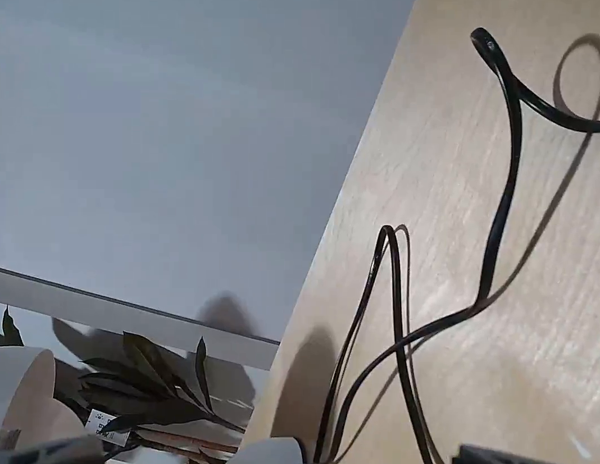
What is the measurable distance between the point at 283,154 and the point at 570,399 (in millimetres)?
1514

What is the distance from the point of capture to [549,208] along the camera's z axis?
0.216m

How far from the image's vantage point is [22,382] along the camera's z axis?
35.6 cm

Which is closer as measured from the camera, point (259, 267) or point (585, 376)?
point (585, 376)

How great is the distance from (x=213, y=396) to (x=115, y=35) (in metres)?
1.078

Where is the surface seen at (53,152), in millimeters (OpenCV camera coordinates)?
(-735, -249, 1606)

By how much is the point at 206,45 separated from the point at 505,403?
4.367 feet

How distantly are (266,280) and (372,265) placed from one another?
1413 millimetres

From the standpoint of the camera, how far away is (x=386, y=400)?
1.005 feet

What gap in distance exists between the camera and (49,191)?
5.390 feet

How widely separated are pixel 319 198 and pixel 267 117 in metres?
0.291

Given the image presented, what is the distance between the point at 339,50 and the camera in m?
1.412

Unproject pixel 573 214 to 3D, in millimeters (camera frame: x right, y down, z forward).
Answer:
(101, -8, 200)

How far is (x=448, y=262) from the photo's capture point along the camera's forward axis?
285 millimetres

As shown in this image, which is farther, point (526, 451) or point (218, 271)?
point (218, 271)

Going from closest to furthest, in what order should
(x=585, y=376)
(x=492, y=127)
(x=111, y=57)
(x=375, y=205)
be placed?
(x=585, y=376) → (x=492, y=127) → (x=375, y=205) → (x=111, y=57)

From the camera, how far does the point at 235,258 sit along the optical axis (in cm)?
175.1

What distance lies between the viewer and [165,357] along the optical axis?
1593 mm

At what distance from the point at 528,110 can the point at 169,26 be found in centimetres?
127.3

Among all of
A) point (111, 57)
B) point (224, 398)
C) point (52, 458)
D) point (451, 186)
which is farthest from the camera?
point (224, 398)

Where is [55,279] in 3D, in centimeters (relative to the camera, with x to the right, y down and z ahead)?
(-79.8, 14.4, 173.1)

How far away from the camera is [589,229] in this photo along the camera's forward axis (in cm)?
19.0

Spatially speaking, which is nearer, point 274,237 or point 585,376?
point 585,376
